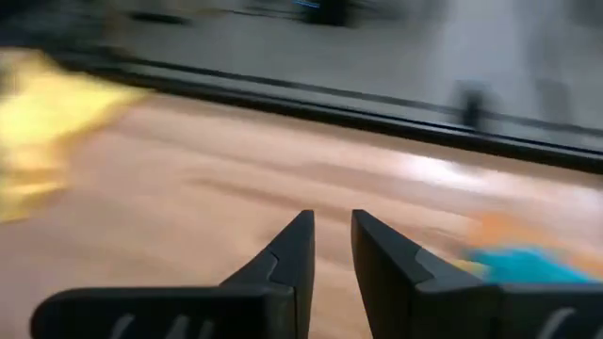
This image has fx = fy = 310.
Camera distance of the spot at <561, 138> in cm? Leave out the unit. 35.8
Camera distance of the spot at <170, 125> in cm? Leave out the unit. 41.4
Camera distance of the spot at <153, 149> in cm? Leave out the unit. 38.3
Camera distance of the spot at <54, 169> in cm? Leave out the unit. 36.7
